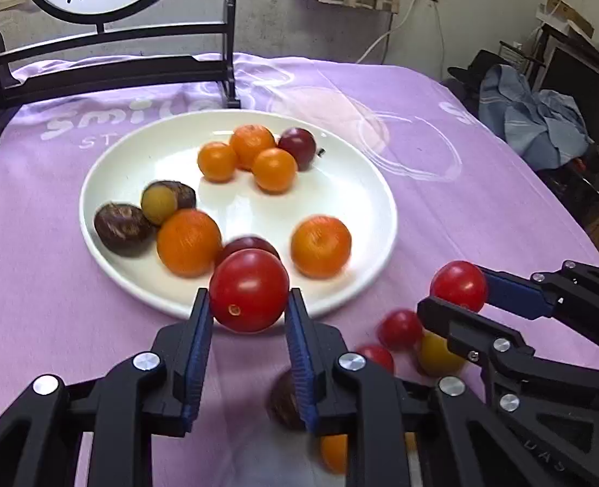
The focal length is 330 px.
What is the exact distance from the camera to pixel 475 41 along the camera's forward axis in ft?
3.532

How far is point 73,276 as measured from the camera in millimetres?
201

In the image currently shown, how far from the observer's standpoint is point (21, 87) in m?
0.302

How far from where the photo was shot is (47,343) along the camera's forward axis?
0.538 ft

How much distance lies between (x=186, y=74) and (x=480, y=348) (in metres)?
0.437

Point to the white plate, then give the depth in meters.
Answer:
[122, 169], 0.264 meters

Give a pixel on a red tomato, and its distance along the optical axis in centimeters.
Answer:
(400, 329), 20.6 centimeters

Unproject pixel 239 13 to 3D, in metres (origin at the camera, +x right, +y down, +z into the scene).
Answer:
(-0.162, -0.707, 0.842)

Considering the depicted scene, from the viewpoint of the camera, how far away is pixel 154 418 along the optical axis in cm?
6.2

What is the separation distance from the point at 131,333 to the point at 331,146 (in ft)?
0.838

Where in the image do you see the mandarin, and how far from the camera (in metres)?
(321, 245), 0.218 metres

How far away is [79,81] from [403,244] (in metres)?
0.443

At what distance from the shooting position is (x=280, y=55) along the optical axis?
99.1cm

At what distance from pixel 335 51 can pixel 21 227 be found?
3.632 ft

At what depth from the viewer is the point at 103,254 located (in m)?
0.187

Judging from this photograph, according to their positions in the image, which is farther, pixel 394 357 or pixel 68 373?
pixel 394 357

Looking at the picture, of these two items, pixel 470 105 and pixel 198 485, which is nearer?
pixel 198 485

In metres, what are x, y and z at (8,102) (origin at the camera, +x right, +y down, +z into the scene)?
(-0.402, -0.195, 0.302)

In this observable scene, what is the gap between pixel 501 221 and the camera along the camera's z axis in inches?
13.04
